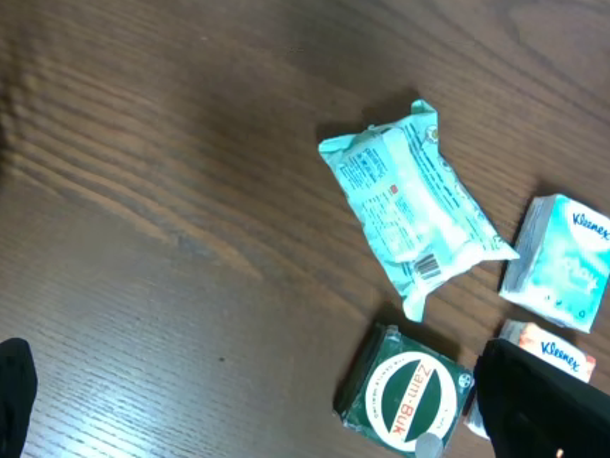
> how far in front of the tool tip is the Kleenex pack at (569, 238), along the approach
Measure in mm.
Estimated 177 mm.
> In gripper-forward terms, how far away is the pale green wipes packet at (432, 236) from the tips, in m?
Around 0.165 m forward.
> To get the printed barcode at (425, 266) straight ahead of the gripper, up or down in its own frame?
For pointing at the printed barcode at (425, 266), the required vertical shift in the gripper's frame is down.
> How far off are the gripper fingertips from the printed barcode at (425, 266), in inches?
8.1 in in a straight line.
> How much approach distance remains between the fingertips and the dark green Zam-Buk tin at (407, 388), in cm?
The dark green Zam-Buk tin at (407, 388) is 12.3 cm ahead.
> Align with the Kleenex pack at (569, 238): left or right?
Right for the Kleenex pack at (569, 238).
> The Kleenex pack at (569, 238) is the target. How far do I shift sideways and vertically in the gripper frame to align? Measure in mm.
The in-plane displacement from the gripper axis to the Kleenex pack at (569, 238) amounts to 200 mm right and 73 mm down.
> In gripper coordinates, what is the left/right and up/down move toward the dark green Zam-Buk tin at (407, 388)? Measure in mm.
Aligning the claw with the dark green Zam-Buk tin at (407, 388) in the gripper's frame takes 92 mm right and 143 mm down.
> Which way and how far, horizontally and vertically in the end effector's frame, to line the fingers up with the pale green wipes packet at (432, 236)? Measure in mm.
In the gripper's own frame, pointing the fingers straight at the pale green wipes packet at (432, 236) calls for a shift of 107 mm right and 65 mm down.
